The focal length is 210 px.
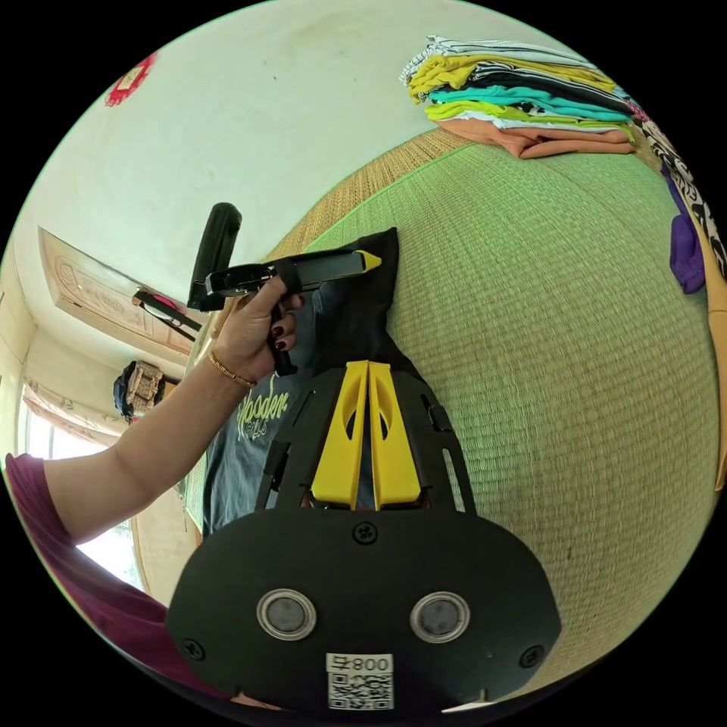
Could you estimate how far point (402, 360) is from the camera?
21.1 centimetres

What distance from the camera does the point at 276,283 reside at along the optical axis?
17.7cm

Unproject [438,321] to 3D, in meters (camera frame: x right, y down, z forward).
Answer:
(0.072, -0.048, 0.203)

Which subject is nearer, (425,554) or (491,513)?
(425,554)

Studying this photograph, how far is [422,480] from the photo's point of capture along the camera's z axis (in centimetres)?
6.2

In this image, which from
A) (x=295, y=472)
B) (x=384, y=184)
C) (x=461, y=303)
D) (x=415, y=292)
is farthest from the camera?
(x=384, y=184)

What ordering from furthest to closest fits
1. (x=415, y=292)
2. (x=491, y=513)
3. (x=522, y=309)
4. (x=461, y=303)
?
(x=415, y=292) > (x=461, y=303) > (x=522, y=309) > (x=491, y=513)

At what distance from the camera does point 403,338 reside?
22.6cm

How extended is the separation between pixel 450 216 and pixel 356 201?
337 mm

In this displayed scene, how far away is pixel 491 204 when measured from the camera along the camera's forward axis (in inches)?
7.71

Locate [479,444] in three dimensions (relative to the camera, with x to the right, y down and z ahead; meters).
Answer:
(0.086, 0.058, 0.142)

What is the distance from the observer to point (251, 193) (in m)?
0.570

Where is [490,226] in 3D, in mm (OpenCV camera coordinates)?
(146, -168, 190)

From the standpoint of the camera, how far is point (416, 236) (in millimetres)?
267

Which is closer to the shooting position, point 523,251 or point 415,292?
point 523,251

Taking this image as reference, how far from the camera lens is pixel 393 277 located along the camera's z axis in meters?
0.258

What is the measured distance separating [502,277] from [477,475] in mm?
178

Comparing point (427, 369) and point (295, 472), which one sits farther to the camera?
point (427, 369)

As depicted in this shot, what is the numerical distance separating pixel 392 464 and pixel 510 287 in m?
0.189

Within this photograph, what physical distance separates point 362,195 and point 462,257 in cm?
40.8

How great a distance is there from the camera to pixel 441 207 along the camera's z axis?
0.252m

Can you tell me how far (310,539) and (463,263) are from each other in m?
0.257

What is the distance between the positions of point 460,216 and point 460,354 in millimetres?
202
